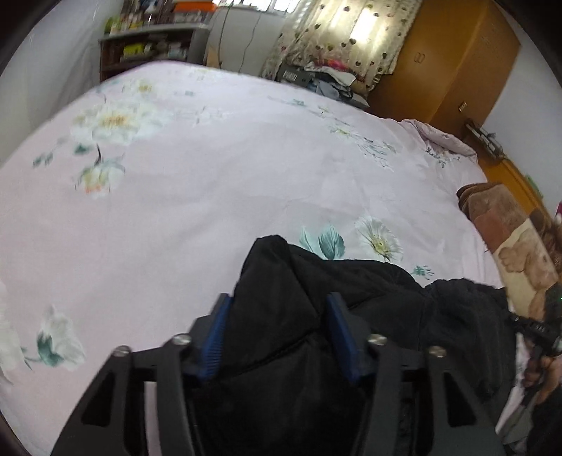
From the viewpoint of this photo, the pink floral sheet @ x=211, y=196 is 26 centimetres away.
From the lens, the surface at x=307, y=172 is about 37 centimetres away.
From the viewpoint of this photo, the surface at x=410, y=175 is 57 centimetres away.
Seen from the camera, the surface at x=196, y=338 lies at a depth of 8 centimetres.
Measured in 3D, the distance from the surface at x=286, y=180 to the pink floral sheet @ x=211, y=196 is 13 centimetres.
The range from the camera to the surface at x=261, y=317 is 14 centimetres.
